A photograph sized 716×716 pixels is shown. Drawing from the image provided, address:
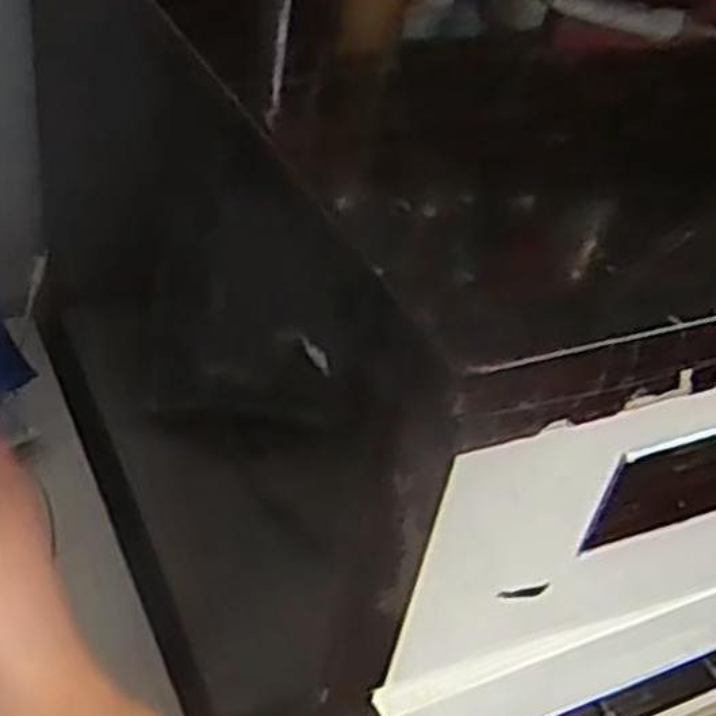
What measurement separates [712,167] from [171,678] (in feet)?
1.649

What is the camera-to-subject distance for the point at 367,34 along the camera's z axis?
0.503 metres

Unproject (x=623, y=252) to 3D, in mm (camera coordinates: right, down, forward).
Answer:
(207, -84, 807)

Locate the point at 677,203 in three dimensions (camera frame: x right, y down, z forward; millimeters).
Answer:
(233, -114, 757)

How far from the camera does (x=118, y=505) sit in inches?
22.35

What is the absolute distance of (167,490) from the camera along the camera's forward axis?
64.7 cm

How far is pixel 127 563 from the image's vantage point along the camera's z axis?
0.540 metres

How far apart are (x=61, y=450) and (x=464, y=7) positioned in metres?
0.343

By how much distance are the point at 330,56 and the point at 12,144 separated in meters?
0.229

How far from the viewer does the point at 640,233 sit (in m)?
0.786

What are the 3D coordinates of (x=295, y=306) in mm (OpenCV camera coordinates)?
(-37, -30, 584)

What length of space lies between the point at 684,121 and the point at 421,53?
0.246m

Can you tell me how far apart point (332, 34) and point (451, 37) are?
0.275 ft

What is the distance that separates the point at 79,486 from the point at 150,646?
113 mm

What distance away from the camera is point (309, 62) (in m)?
0.478

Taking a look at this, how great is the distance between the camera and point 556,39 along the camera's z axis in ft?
1.869

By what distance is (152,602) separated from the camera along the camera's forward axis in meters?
0.528

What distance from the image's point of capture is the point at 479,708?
78.8 centimetres
